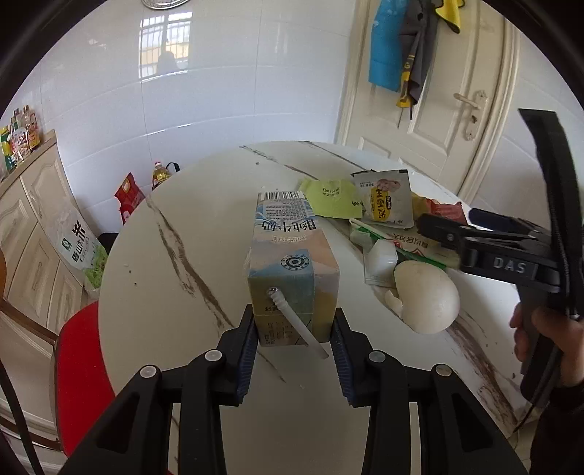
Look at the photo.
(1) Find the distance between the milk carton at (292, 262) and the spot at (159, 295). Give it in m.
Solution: approx 0.184 m
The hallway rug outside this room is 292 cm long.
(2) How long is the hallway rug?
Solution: 292 cm long
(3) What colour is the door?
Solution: The door is white.
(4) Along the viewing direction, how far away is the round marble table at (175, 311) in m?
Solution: It's about 0.204 m away.
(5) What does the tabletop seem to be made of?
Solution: It seems to be made of marble.
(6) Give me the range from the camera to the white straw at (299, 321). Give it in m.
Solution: The camera is 0.101 m from the white straw at (299, 321).
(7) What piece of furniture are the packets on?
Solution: Table
